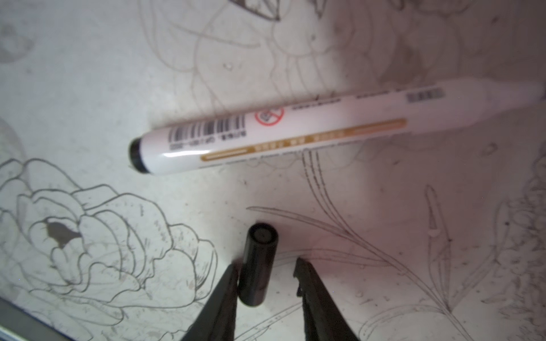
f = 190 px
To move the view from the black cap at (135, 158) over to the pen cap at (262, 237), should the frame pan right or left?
right
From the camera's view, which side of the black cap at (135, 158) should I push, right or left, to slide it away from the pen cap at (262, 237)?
right
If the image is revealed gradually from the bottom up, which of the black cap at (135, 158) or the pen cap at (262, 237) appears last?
the black cap
